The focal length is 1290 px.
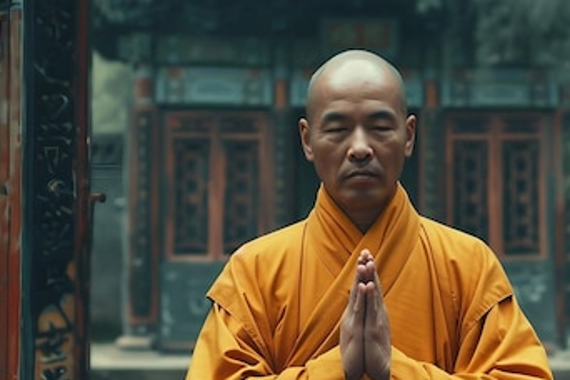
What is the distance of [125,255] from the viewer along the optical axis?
14.3m

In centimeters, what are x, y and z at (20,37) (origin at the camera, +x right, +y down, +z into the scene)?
(-99, -57, 495)

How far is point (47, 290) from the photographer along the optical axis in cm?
494

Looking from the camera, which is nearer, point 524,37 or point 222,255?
point 524,37

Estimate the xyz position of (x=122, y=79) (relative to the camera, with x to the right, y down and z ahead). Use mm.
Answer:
(-2340, -1598, 18860)

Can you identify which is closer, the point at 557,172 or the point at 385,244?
the point at 385,244

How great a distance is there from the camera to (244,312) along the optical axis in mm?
2745

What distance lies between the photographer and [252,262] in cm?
281

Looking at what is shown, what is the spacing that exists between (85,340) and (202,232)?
355 inches

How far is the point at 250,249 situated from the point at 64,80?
235 cm

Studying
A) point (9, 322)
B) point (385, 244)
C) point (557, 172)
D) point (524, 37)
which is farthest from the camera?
point (557, 172)

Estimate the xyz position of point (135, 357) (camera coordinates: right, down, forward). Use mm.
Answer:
(-1558, 1754, 13576)

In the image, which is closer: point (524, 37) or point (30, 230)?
point (30, 230)

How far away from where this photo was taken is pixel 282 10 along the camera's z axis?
1426cm

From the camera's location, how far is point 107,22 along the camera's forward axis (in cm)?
1381

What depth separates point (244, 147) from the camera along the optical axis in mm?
14136

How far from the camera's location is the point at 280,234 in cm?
287

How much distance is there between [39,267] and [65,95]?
2.17ft

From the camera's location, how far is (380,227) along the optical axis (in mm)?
2763

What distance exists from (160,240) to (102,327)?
2.93m

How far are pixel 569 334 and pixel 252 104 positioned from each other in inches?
168

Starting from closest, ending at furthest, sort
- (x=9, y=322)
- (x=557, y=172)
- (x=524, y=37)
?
(x=9, y=322) → (x=524, y=37) → (x=557, y=172)

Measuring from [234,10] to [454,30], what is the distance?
8.02 feet
